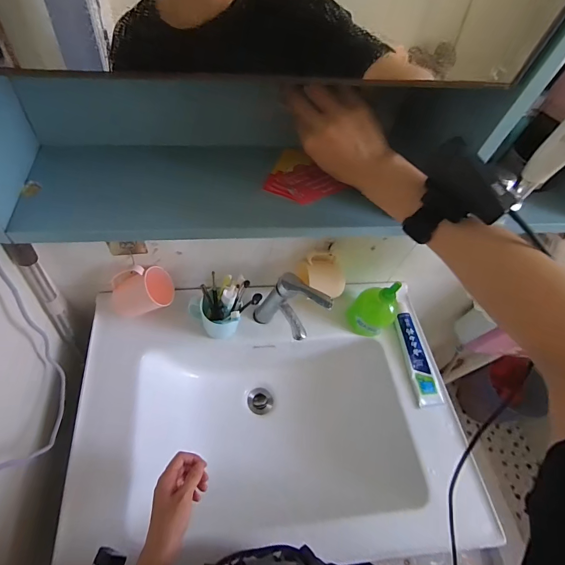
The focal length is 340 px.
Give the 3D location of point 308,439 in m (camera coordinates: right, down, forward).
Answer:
(0.048, 0.335, 0.800)

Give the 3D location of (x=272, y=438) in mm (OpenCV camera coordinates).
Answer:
(-30, 339, 804)

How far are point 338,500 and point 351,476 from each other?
5.1 cm

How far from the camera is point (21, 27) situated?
1.506 ft

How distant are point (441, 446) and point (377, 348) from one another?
199mm

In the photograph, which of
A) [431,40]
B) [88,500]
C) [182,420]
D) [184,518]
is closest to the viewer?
[184,518]

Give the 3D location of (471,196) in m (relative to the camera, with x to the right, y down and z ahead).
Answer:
(0.149, -0.071, 0.290)

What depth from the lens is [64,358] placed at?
668 mm

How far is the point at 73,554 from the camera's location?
52.3 cm

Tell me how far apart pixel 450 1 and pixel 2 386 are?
5.590 feet

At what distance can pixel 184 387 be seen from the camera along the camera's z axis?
2.433ft

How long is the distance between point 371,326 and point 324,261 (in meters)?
0.175

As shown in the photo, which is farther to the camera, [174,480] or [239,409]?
[239,409]

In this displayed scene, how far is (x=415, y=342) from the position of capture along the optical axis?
2.562 feet

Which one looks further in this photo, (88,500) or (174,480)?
(88,500)

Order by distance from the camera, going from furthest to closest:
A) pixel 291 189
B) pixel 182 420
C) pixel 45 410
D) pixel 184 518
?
pixel 182 420 > pixel 45 410 > pixel 184 518 > pixel 291 189

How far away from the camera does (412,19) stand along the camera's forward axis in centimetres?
129.1

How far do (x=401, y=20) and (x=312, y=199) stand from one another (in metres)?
1.357

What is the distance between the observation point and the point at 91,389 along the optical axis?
62.8 centimetres

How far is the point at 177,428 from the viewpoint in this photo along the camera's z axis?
70.7 cm

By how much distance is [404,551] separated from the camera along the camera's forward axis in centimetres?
60.3

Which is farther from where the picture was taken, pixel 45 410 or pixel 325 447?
pixel 325 447

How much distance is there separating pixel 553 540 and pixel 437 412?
0.495 metres
